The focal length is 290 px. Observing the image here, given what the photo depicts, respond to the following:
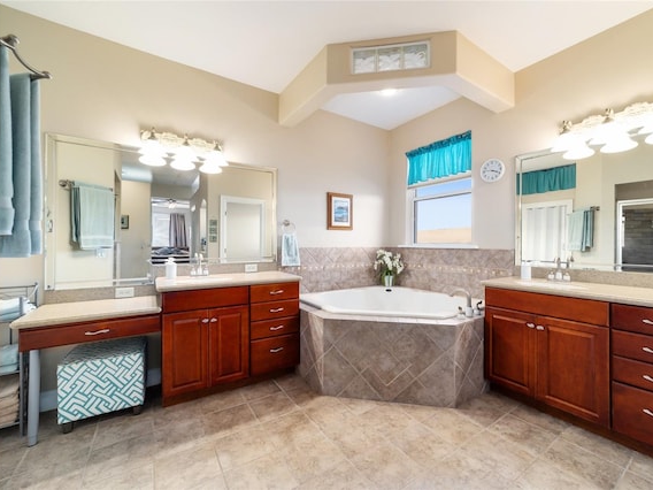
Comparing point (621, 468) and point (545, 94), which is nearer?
point (621, 468)

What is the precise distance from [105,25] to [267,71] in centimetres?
119

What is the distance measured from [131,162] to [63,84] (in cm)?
64

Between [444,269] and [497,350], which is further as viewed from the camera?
[444,269]

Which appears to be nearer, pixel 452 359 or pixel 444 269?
pixel 452 359

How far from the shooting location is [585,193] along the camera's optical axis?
2.20m

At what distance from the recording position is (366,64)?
2.24m

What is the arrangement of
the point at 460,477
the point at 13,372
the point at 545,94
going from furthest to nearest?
the point at 545,94 > the point at 13,372 > the point at 460,477

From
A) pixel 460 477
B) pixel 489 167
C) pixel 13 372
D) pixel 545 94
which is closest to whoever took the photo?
pixel 460 477

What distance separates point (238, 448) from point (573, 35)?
146 inches

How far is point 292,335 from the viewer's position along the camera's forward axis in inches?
104

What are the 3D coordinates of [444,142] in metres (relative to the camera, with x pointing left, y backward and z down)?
(-1.34, -3.20, -1.16)

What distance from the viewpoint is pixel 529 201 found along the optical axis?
2531 millimetres

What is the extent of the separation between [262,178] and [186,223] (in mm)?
854

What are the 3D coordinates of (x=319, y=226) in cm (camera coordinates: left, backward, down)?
(7, -340, -22)

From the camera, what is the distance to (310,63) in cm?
251

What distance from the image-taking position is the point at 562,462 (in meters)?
1.52

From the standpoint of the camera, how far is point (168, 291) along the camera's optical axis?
2157 mm

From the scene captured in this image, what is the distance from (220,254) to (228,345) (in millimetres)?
925

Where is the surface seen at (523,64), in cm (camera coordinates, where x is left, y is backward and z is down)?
(-175, -246, -159)

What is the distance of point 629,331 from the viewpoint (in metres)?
1.57

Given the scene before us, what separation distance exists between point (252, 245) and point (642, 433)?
3.11 m

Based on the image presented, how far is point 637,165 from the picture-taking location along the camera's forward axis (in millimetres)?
1957
